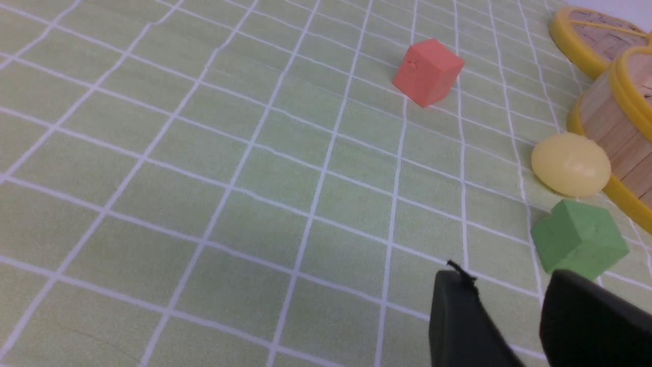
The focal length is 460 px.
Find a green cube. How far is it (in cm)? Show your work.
Pixel: (580, 245)
Edge pixels: (542, 265), (610, 215)
Span in pixels = √((610 - 542)² + (265 - 215)²) = 84 px
Actual span ≈ 5.3 cm
Depth = focal length × actual span / span in pixels = 460 × 5.3 / 84 = 29.0 cm
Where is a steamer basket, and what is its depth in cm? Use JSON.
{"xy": [609, 116], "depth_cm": 37.5}
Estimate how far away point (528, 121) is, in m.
0.417
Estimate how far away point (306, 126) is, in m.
0.309
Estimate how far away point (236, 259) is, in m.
0.223
